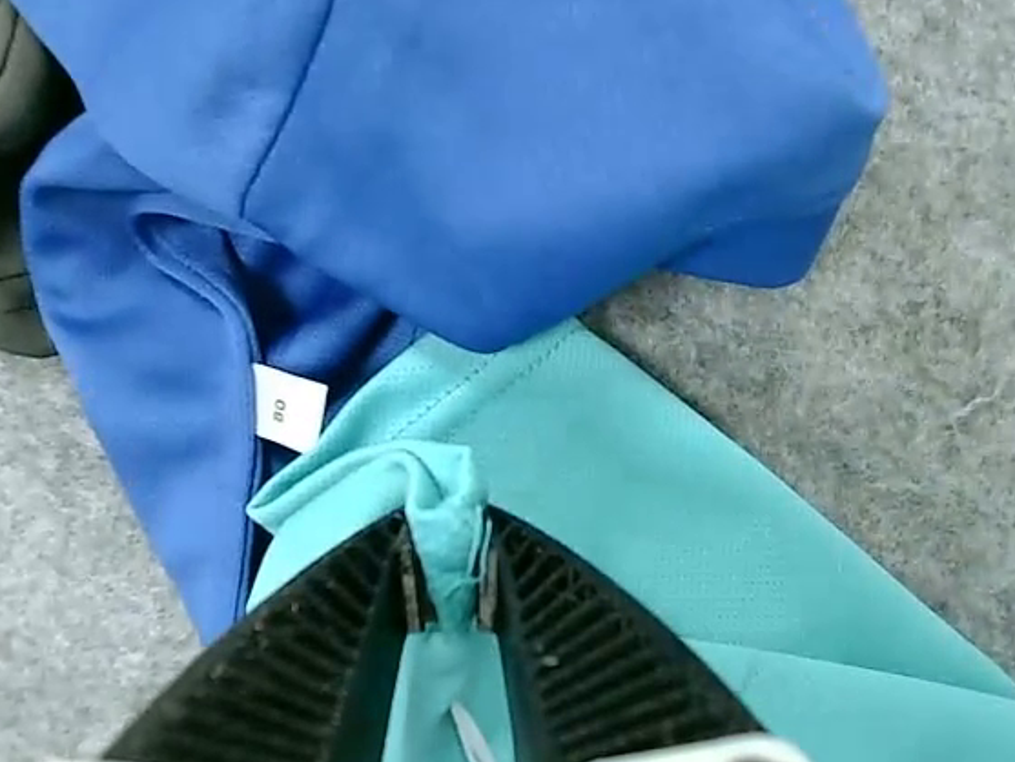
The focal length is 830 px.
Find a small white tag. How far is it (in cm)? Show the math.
Position in the image: (292, 403)
Edges: (273, 442), (294, 376)
Span in pixels = sqrt((294 - 273)^2 + (442 - 376)^2) = 69 px
Physical span: about 1.3 cm
Depth = focal length * physical span / span in pixels = 830 * 1.3 / 69 = 15.6 cm
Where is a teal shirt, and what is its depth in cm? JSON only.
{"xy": [551, 431], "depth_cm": 15.5}
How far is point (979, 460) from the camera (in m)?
0.18
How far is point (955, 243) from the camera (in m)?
0.18
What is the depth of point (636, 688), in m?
0.09
